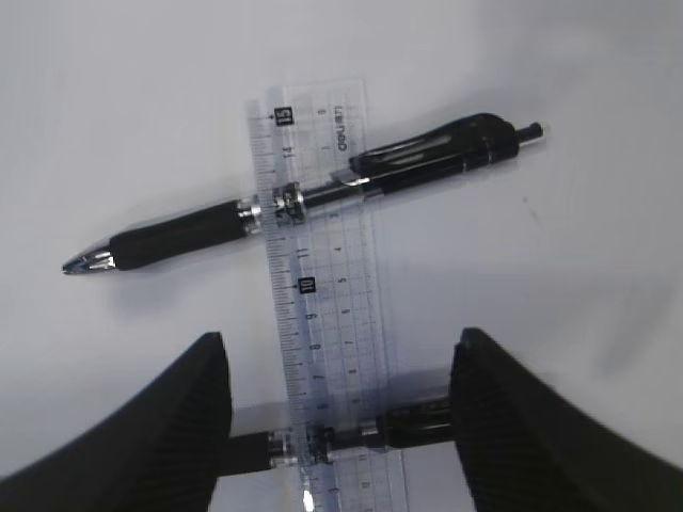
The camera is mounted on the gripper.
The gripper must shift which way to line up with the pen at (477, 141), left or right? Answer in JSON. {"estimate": "right"}
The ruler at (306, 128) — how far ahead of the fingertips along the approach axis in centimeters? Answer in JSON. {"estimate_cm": 5.8}
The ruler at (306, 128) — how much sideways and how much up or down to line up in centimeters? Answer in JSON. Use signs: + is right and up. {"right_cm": -0.8, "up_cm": 3.7}
